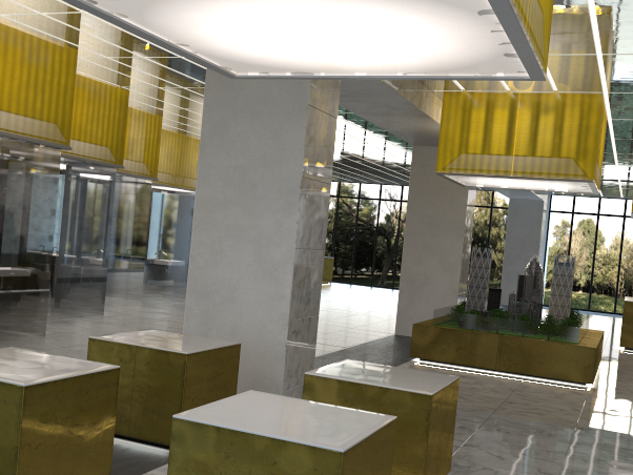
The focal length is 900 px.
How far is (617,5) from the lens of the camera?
12.6 m

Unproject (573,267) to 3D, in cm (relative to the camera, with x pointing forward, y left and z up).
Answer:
(2204, -577, -69)

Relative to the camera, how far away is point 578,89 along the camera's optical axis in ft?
61.9

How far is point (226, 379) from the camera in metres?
10.8

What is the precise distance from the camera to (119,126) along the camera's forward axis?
2254cm

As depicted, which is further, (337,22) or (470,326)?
(470,326)

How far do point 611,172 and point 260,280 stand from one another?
2570 cm

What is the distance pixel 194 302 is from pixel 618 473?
5.89 metres

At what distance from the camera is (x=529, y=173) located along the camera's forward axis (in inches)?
767

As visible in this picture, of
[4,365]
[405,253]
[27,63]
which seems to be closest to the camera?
[4,365]

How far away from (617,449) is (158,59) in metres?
11.0

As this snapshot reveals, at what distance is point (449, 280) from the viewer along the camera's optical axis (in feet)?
84.8

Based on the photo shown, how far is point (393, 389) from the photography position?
903 cm

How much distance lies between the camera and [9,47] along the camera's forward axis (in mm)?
15650

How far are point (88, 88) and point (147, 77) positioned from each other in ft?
5.26

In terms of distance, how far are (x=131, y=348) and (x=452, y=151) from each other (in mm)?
11582

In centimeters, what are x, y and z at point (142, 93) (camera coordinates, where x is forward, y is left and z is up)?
(2318, 454, 380)

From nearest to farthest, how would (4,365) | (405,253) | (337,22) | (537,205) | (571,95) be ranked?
1. (337,22)
2. (4,365)
3. (571,95)
4. (405,253)
5. (537,205)

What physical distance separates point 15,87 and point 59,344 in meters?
4.98

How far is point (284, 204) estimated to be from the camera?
1269cm

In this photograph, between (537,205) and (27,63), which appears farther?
(537,205)

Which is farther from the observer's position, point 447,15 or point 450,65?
point 450,65

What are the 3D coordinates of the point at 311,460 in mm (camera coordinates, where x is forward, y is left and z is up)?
(6133, 49, -1508)
